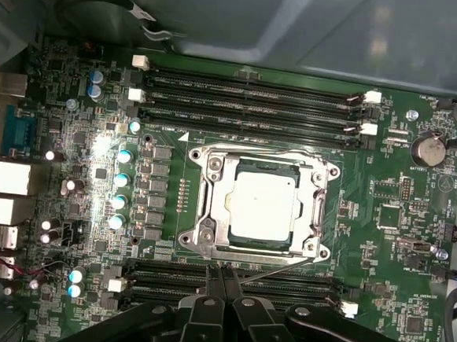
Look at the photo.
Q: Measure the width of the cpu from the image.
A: 1.7 inches
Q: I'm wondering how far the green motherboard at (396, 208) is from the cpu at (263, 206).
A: 3.9 inches
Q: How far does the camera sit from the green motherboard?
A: 8.6 inches
